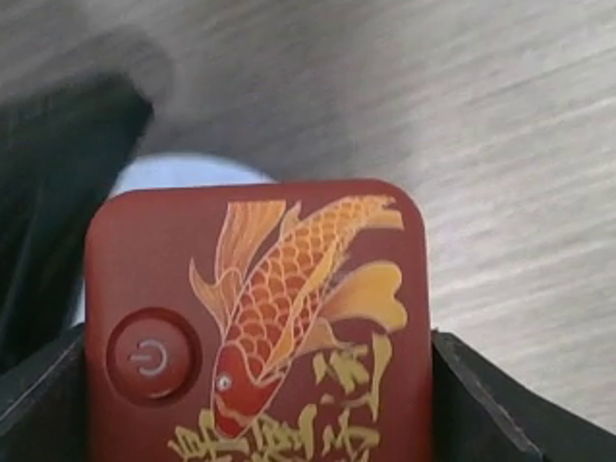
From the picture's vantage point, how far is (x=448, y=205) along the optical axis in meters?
0.215

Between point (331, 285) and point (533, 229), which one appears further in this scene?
point (533, 229)

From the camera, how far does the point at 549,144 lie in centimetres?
20.4

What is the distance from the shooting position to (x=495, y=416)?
0.321 feet

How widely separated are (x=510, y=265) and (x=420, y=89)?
0.059 metres

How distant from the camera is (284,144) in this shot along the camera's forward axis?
212 mm

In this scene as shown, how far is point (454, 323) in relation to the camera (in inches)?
9.14

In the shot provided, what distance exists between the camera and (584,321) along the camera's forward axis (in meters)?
0.227

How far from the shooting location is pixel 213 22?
199 millimetres

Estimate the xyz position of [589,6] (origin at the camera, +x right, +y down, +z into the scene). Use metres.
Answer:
(0.069, -0.055, 0.188)

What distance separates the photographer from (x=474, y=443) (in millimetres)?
108

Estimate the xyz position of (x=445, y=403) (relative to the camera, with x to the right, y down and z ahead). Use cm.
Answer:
(2.2, 2.8, 12.4)

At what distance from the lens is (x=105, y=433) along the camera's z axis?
4.60 inches

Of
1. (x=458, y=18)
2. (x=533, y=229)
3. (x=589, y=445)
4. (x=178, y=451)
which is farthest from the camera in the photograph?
(x=533, y=229)

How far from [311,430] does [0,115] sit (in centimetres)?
10.2

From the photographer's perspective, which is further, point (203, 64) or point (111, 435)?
point (203, 64)

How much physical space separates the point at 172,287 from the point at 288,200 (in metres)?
0.023

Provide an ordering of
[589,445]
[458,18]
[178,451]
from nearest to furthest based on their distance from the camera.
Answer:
[589,445] → [178,451] → [458,18]

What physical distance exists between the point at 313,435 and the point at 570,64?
0.416 feet

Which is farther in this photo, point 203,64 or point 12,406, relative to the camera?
point 203,64

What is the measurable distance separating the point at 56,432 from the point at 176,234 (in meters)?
0.036

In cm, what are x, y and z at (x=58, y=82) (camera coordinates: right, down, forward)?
(-7.0, -4.2, 21.1)

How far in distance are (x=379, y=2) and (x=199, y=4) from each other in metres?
0.047
